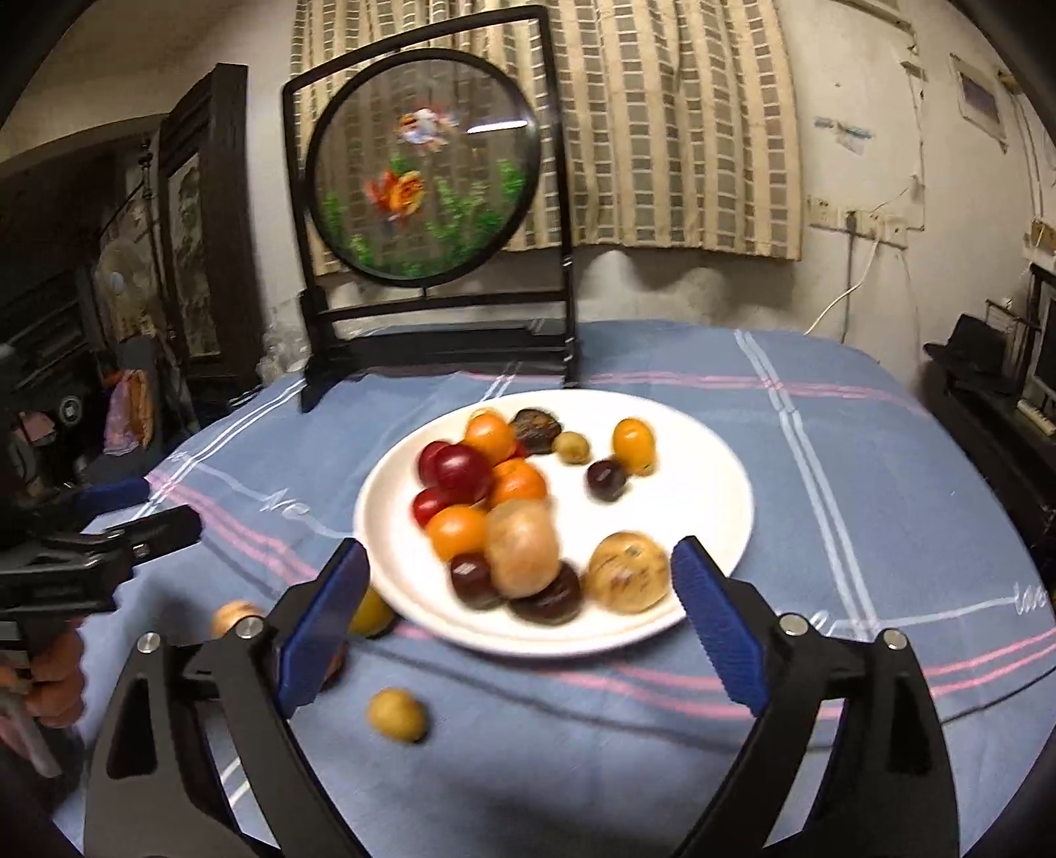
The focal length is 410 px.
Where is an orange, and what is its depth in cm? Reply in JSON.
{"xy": [489, 433], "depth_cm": 26.5}
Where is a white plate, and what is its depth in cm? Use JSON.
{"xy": [698, 493], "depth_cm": 25.5}
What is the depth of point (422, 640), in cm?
19.5
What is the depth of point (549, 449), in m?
0.325
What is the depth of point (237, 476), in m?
0.341
